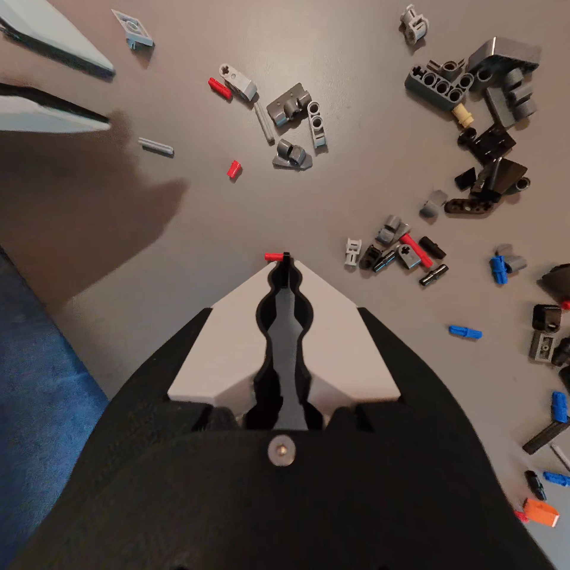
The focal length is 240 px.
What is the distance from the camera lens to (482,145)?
129 mm

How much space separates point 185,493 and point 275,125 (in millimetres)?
172

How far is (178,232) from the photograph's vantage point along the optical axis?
0.163 meters

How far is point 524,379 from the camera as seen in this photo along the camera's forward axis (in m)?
0.143

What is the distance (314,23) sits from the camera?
0.138m

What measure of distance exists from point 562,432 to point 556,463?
2.1 cm

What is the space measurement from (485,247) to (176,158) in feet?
0.653

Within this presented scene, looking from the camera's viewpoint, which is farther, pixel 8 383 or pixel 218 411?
pixel 8 383

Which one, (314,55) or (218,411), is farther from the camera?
(314,55)

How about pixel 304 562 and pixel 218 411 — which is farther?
pixel 218 411

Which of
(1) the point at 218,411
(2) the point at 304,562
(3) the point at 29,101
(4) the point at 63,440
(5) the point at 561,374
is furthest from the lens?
(4) the point at 63,440

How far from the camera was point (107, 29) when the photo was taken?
6.09 inches

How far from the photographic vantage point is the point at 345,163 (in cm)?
14.5

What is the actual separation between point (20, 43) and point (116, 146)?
97 millimetres

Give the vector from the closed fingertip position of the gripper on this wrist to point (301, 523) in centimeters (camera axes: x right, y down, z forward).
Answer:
(0.2, 5.5, -11.2)

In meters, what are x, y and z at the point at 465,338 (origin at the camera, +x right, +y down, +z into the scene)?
(0.110, 0.032, 0.145)

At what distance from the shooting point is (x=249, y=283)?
10.9 cm

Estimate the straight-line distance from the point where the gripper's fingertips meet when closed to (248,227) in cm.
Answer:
3.4

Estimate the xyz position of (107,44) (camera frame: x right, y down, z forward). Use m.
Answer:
(-0.116, -0.157, 0.156)

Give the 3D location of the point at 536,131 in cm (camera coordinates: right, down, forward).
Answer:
(13.6, -8.3, 12.9)

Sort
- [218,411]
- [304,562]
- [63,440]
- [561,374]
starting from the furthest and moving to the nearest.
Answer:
[63,440]
[561,374]
[218,411]
[304,562]

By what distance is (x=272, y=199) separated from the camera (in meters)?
0.153

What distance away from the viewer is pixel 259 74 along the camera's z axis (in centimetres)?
14.6

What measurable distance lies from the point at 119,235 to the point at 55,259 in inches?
2.23

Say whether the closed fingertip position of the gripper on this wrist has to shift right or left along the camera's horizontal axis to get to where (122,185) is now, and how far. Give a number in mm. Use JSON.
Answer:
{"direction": "left", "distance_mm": 113}

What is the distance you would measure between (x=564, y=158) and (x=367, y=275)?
11.8 centimetres

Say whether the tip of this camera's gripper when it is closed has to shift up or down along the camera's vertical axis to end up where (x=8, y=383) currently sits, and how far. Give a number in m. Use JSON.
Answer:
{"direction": "down", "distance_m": 0.078}
